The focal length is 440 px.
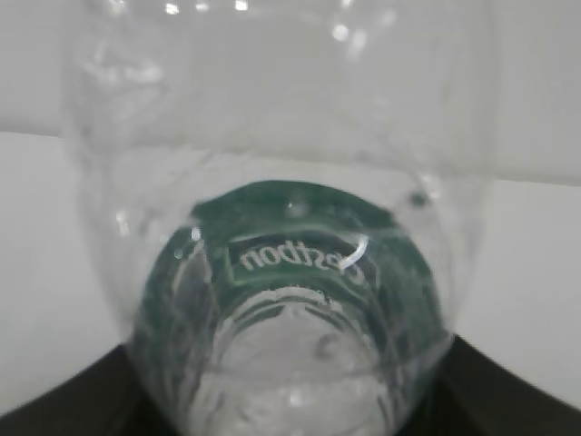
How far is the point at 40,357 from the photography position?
253mm

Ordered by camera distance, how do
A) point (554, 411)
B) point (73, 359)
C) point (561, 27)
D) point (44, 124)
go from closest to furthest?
point (554, 411)
point (73, 359)
point (561, 27)
point (44, 124)

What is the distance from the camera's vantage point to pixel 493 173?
0.435 metres

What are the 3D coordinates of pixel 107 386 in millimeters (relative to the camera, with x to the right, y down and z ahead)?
(-29, 29, 71)

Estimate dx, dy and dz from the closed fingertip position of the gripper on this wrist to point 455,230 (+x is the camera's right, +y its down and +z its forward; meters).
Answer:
(0.129, -0.003, 0.232)

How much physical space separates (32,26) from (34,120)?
111 mm

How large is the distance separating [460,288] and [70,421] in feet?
0.906

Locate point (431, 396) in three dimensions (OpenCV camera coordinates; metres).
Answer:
(0.024, 0.033, 0.077)

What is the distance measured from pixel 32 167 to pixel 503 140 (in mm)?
454

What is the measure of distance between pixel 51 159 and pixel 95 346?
0.266 meters

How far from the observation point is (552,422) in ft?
0.197

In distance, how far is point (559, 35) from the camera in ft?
1.183

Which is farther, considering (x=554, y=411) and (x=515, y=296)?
(x=515, y=296)

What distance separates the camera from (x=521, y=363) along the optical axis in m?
0.246

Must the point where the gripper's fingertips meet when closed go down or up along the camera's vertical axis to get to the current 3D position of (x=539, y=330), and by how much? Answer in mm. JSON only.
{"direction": "down", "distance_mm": 50}

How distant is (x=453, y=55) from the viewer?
381 millimetres

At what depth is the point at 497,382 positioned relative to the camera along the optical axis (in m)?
0.072

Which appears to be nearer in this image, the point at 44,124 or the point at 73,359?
the point at 73,359

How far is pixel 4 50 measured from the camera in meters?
0.464

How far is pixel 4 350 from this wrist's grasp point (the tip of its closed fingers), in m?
0.221

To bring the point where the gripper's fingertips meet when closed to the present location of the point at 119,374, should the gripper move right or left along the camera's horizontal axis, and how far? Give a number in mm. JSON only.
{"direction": "left", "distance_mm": 28}

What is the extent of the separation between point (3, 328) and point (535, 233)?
37.3 centimetres

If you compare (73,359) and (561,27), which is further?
(561,27)

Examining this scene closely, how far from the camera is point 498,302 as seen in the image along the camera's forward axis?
0.286 meters

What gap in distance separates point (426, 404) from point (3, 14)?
52.3 cm

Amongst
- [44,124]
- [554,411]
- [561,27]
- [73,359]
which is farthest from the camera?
[44,124]

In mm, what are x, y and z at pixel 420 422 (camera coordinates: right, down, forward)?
(24, 41, 84)
